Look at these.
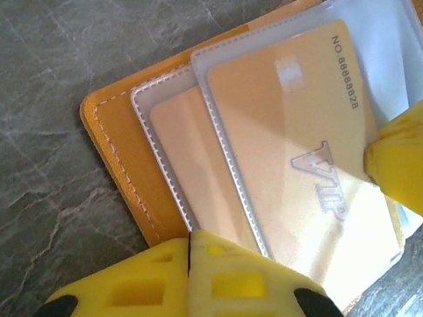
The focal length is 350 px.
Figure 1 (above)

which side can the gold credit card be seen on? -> Right.
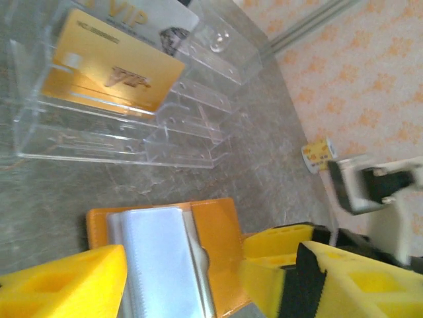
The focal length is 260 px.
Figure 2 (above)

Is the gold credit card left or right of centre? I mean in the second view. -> Left.
